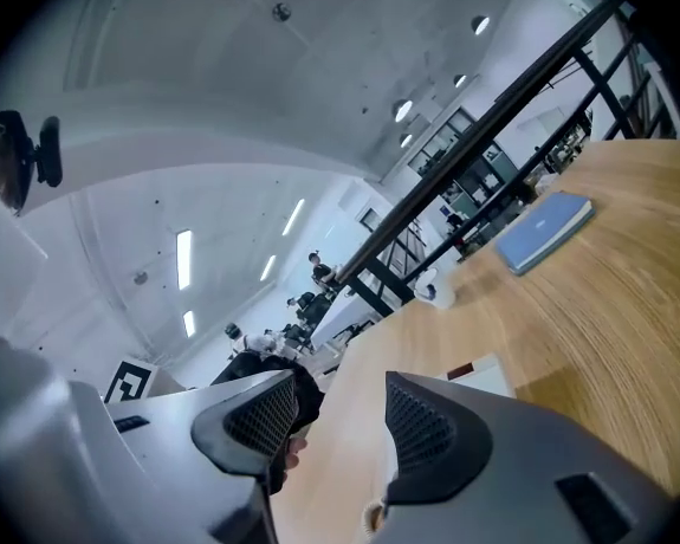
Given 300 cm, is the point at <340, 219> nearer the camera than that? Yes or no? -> No
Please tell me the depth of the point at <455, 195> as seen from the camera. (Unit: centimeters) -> 499.8 cm from the camera.
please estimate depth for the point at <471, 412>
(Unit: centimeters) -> Its depth is about 4.7 cm.
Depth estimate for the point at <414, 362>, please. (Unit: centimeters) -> Its depth is about 36.8 cm.
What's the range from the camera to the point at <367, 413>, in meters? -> 0.356 m, roughly.
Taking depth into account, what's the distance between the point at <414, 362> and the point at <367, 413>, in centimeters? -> Looks like 17.0 cm.
